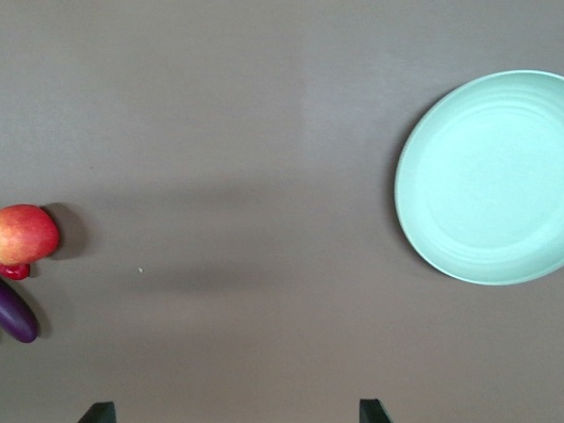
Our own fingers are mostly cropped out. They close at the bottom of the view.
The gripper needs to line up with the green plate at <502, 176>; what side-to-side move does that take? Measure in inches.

right 10.8 in

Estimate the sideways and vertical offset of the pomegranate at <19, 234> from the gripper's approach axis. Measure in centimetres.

left 26.6 cm and up 5.0 cm

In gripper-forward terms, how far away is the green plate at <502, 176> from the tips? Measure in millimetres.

about 300 mm

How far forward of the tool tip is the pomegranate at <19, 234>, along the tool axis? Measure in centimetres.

about 31.2 cm

